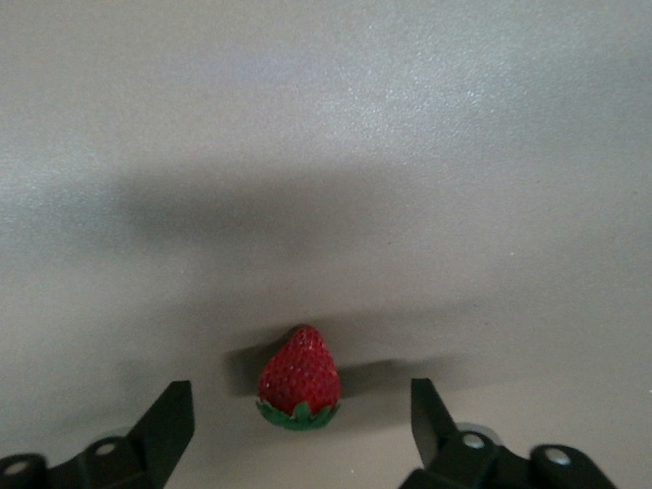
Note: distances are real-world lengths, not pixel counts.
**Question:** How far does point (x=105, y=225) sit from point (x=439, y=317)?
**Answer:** 133 mm

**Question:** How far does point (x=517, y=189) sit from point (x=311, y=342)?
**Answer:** 96 mm

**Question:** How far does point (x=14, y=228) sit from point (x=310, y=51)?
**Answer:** 127 mm

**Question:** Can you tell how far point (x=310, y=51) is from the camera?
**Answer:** 135 mm

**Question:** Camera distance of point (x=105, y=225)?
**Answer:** 147 mm

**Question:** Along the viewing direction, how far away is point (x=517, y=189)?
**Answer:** 147 mm

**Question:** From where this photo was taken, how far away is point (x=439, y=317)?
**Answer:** 157 mm

